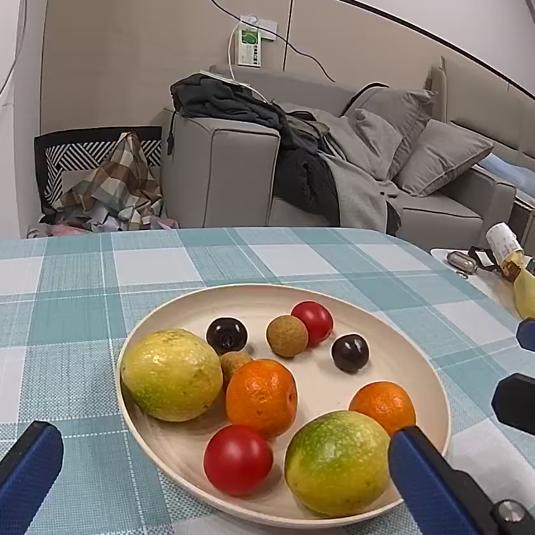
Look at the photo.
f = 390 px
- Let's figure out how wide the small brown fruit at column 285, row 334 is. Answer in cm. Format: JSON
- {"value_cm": 2.6}
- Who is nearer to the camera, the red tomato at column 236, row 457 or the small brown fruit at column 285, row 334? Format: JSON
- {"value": "red tomato"}
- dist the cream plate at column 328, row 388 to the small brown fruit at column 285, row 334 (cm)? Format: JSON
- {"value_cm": 4.5}
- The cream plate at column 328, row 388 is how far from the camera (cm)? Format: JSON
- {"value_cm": 24.2}
